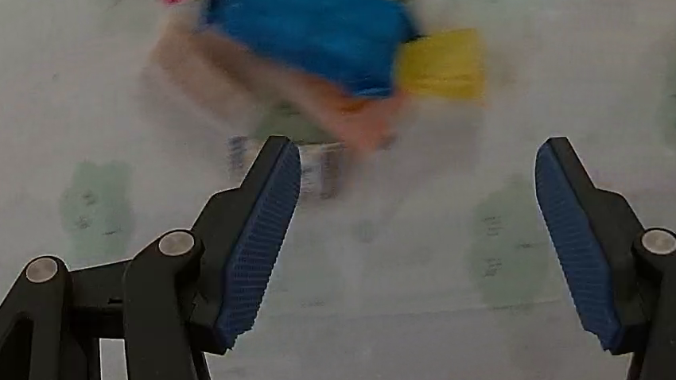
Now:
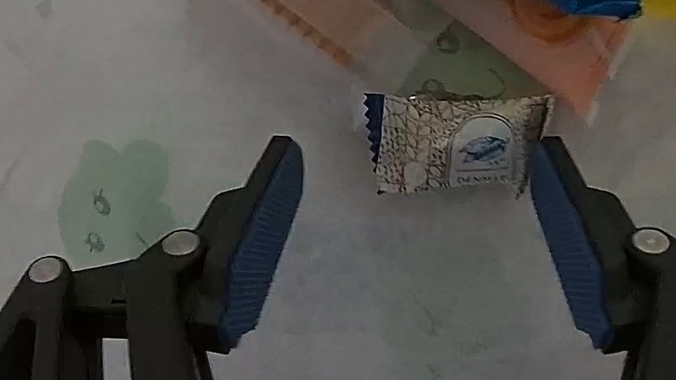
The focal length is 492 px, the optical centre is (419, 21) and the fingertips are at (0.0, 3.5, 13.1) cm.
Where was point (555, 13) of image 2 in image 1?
[345, 94]
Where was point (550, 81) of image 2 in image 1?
[344, 134]
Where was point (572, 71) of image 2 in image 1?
[361, 128]
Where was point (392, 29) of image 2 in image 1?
[248, 102]
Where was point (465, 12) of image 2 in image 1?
[293, 92]
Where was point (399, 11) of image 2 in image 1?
[254, 91]
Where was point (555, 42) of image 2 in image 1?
[350, 111]
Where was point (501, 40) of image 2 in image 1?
[315, 109]
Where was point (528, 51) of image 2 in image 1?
[331, 116]
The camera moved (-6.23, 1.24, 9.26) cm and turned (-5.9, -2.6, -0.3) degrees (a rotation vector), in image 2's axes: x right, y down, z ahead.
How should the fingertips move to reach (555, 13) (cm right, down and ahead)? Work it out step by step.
Match in image 1: (345, 94)
Lens distortion: small
Corrected for the turn = (345, 94) rotated by (5.9, 2.6, 0.3) degrees = (368, 42)
Disparity in x = 368 − 555 = -187 px
Pixels from centre = 368 − 419 = -51 px
Depth = (focal length × move right − pixels from centre × move ahead) ÷ disparity = (492 × (-6.23) − (-51) × 9.26) ÷ (-187) = (-3065.16 − (-472.26)) ÷ (-187) = -2592.9 ÷ (-187) = 13.9 cm
Right of the camera ≈ 4.0 cm
Down from the camera ≈ -0.2 cm
From the fingertips = (right, down, depth) − fingertips = (4.0, -0.2, 13.9) − (0.0, 3.5, 13.1) = (4.0, -3.7, 0.8) cm
Would closing now pinch that exact spot? no
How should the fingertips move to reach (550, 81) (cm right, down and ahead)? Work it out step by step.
Match in image 1: (344, 134)
Lens distortion: small
Corrected for the turn = (344, 134) rotated by (5.9, 2.6, 0.3) degrees = (367, 81)
Disparity in x = 367 − 550 = -183 px
Pixels from centre = 367 − 419 = -52 px
Depth = (focal length × move right − pixels from centre × move ahead) ÷ disparity = (492 × (-6.23) − (-52) × 9.26) ÷ (-183) = (-3065.16 − (-481.52)) ÷ (-183) = -2583.64 ÷ (-183) = 14.1 cm
Right of the camera = (x − centre x) × depth ÷ focal length = (550 − 419) × 14.1 ÷ 492 = 3.8 cm
Down from the camera = (y − centre y) × depth ÷ focal length = (81 − 21) × 14.1 ÷ 492 = 1.7 cm
From the fingertips = (right, down, depth) − fingertips = (3.8, 1.7, 14.1) − (0.0, 3.5, 13.1) = (3.8, -1.8, 1.0) cm
Would closing now pinch that exact spot? no
